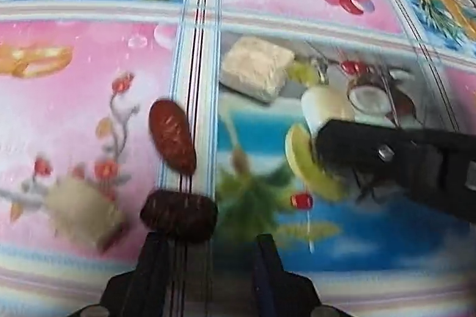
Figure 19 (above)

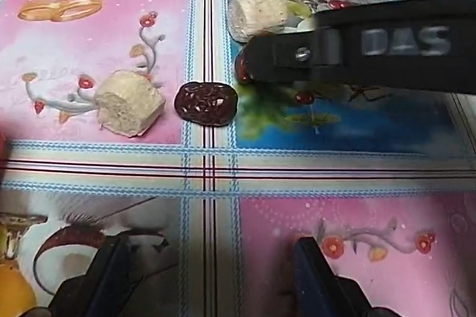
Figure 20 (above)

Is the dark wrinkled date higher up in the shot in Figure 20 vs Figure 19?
Yes
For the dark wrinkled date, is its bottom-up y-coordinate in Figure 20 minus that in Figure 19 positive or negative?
Positive
